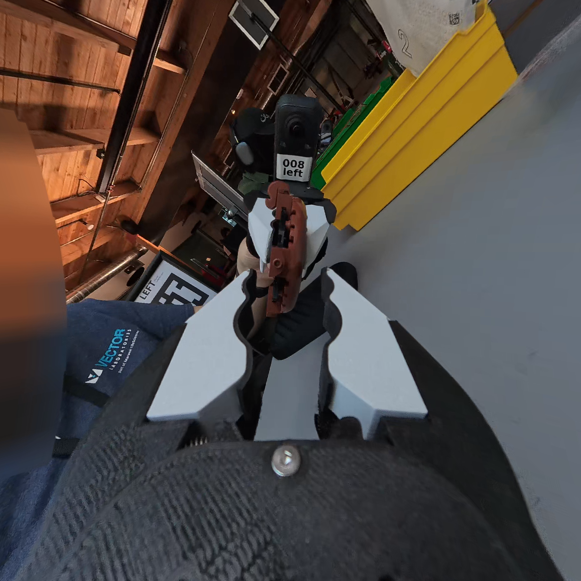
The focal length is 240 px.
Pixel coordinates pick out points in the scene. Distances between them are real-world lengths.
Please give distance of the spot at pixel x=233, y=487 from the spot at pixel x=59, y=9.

about 159.7 inches

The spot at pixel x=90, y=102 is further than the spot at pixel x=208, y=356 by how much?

about 123.9 inches

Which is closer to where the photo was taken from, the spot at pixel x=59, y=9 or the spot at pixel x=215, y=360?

the spot at pixel x=215, y=360

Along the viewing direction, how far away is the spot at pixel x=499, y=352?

about 5.7 inches

